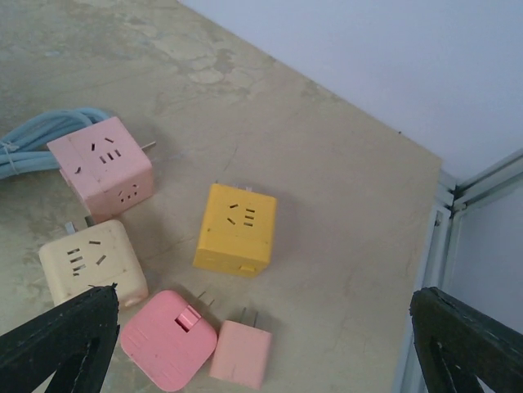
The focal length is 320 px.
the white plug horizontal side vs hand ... Left.
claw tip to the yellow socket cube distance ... 162 mm.
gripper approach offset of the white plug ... 109 mm.
